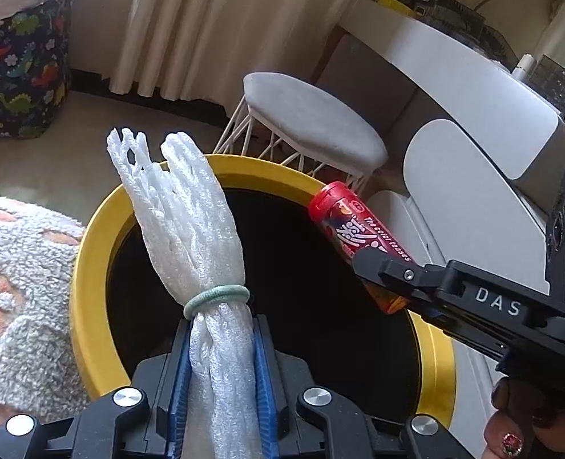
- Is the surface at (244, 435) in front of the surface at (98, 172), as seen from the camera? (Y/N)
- Y
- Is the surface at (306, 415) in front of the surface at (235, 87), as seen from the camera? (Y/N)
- Y
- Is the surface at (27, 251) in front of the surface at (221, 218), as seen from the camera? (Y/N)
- N
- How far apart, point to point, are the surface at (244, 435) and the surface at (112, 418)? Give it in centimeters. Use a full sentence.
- The actual distance between the surface at (244, 435) and the surface at (112, 418) is close to 3.8 cm.
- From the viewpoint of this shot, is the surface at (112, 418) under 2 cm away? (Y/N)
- N
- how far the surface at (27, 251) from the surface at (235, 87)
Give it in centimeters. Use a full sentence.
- As the crow flies, the surface at (27, 251) to the surface at (235, 87) is 113.1 cm.
